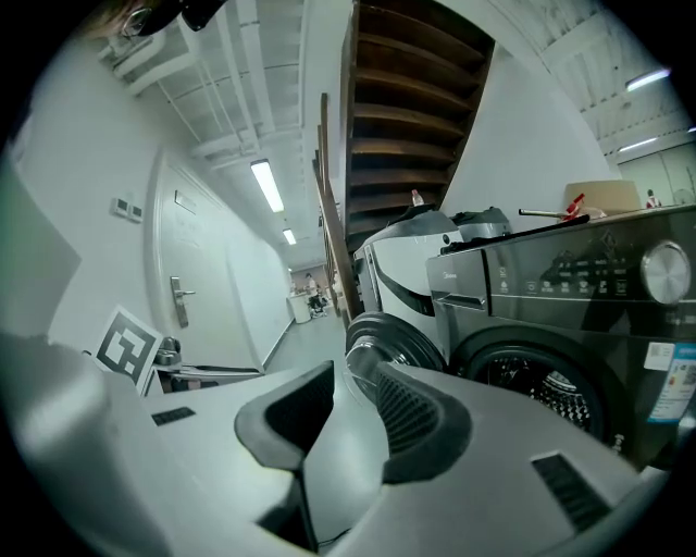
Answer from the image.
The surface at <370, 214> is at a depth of one hundred ninety centimetres.
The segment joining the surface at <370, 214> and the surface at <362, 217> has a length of ten centimetres.
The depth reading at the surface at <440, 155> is one hundred forty-two centimetres.
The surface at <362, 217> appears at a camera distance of one hundred eighty-nine centimetres.
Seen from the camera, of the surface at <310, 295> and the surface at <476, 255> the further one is the surface at <310, 295>.
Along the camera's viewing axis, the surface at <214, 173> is one hundred sixty-two centimetres out.
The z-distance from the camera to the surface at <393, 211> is one hundred ninety centimetres.
